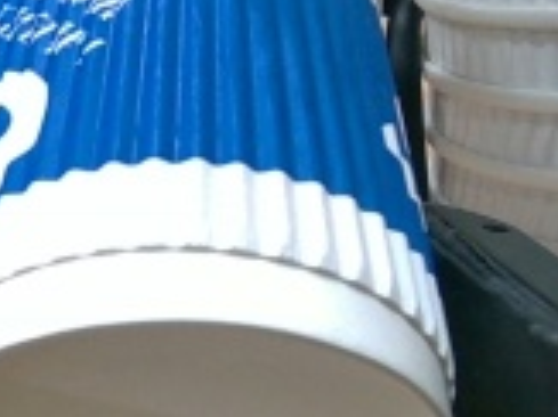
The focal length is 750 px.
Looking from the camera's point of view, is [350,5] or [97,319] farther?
[350,5]

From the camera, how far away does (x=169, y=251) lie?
6.5 centimetres

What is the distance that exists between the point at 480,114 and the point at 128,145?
94mm

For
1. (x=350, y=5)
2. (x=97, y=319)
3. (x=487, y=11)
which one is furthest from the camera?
(x=487, y=11)

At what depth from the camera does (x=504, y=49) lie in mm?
141

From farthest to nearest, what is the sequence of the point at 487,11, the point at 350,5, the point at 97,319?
the point at 487,11 → the point at 350,5 → the point at 97,319

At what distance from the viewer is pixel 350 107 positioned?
0.086 m

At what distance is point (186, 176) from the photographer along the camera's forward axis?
70mm

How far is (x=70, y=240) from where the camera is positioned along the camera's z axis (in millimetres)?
65

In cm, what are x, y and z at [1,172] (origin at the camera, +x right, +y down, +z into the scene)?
(-2.8, -0.4, 7.2)

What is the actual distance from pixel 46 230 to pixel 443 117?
10.9 cm

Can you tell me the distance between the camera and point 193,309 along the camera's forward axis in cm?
6.2

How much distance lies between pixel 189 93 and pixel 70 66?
0.014m

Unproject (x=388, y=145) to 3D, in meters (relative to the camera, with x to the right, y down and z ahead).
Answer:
(0.012, -0.007, 0.088)

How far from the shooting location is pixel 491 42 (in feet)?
0.468

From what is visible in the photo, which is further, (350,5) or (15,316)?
(350,5)

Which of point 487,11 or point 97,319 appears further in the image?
point 487,11

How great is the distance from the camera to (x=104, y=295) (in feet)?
0.203

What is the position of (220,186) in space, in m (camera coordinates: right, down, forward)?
(-0.006, -0.002, 0.070)

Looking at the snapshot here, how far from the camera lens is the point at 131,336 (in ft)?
0.204
